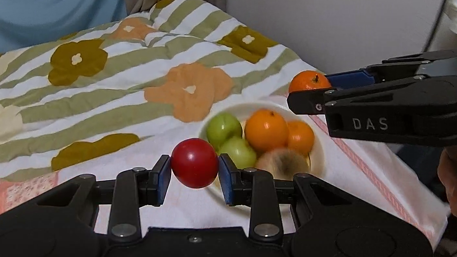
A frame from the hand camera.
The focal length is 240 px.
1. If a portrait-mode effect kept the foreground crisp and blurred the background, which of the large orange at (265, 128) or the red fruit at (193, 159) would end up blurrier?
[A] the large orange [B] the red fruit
A
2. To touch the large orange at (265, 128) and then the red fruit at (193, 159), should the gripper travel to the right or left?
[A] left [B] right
A
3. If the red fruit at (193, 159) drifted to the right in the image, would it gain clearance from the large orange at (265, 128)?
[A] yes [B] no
B
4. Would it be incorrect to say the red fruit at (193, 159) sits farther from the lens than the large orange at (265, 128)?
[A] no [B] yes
B
